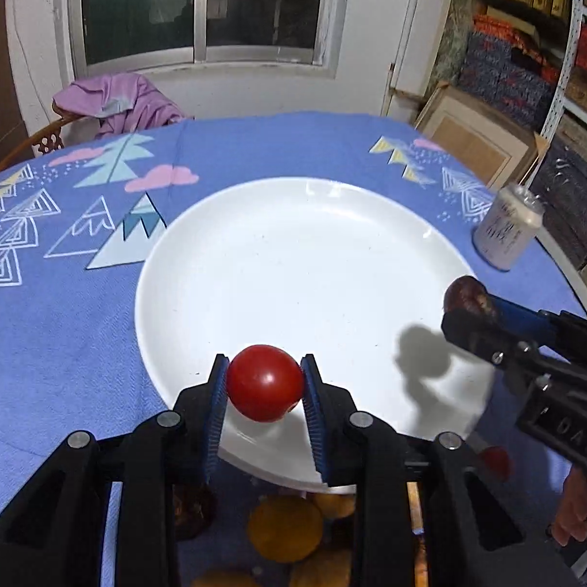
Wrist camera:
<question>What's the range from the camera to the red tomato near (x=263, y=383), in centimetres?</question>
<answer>Measured from the camera, the red tomato near (x=263, y=383) is 9.8 cm away.</answer>
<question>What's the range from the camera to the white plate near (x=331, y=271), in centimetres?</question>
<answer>Measured from the camera, the white plate near (x=331, y=271) is 23.7 cm away.</answer>
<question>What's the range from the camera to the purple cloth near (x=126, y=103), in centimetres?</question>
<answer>Measured from the camera, the purple cloth near (x=126, y=103) is 72.3 cm away.</answer>
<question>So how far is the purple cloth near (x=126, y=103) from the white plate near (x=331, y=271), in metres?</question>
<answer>The real-world distance between the purple cloth near (x=126, y=103) and the white plate near (x=331, y=271) is approximately 0.887 m.</answer>
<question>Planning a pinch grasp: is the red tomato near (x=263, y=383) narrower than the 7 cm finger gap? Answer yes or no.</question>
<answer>yes</answer>
